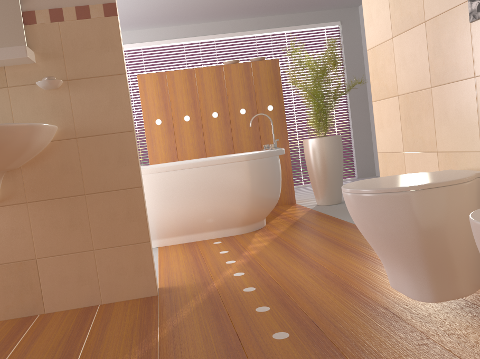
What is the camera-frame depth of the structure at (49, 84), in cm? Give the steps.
Edge pixels: (35, 83), (62, 83)
Real span parallel to the image plane ≈ 12.1 cm
Apparent span = 62 - 35 = 27 px
Focal length ≈ 470 px
Depth = focal length * real span / apparent span = 470 * 12.1 / 27 = 210.6 cm
